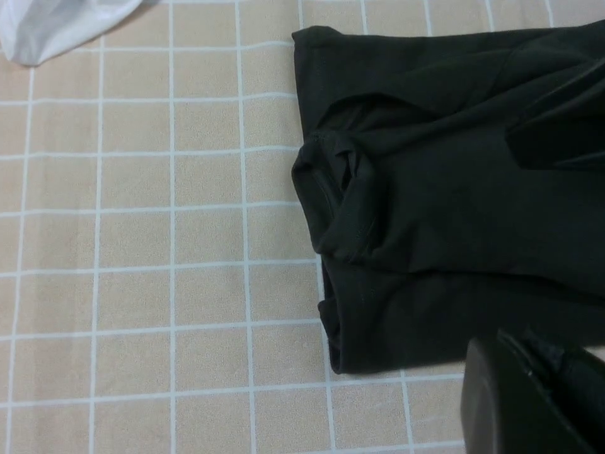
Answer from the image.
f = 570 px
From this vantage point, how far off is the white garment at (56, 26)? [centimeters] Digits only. 39.1
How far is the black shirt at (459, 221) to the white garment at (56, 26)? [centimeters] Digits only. 30.1
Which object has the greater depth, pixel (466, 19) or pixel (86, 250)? pixel (466, 19)
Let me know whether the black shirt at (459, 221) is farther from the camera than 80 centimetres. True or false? False.
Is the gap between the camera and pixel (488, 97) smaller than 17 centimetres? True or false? False.
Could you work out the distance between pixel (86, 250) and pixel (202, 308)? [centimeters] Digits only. 8.3
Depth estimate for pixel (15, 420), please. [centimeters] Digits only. 33.5
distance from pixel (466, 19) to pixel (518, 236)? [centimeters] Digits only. 16.5
